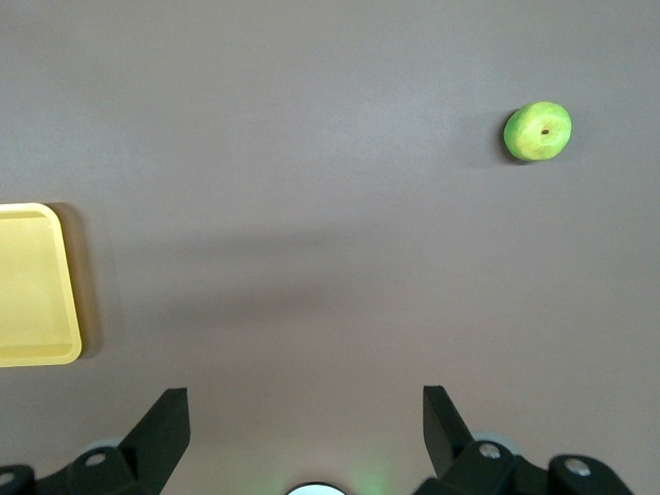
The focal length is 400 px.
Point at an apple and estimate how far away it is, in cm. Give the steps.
Location: (538, 131)
Edges: (537, 102), (537, 161)
Size in pixels = 161 - 102 = 59 px
True size ≈ 7.7 cm
Distance from the camera = focal length · true size / size in pixels = 400 · 7.7 / 59 = 52.2 cm
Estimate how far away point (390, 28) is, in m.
0.568
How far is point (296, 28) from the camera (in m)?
0.571
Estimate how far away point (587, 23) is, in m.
0.560
